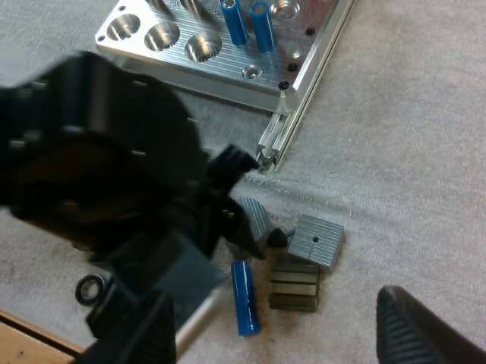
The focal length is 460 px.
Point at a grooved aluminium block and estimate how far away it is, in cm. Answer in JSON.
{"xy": [316, 243], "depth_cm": 40.4}
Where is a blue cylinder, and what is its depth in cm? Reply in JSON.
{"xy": [241, 278], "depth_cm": 41.7}
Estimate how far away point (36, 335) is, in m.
0.45
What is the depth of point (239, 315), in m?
0.41
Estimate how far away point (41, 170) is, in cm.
21.2
